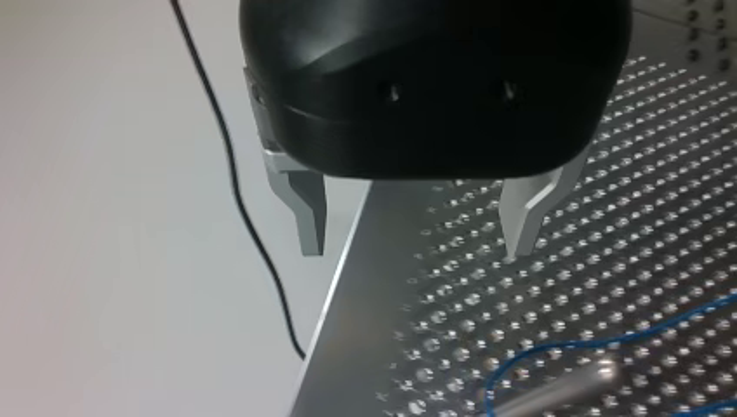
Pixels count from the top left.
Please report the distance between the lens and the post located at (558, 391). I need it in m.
about 0.21m

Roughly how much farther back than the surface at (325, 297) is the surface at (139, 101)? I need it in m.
about 0.06m

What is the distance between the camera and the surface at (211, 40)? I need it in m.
about 0.46m

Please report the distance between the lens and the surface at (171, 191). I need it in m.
about 0.38m

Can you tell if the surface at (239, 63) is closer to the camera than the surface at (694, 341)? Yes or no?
no

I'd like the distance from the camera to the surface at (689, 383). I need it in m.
about 0.36m

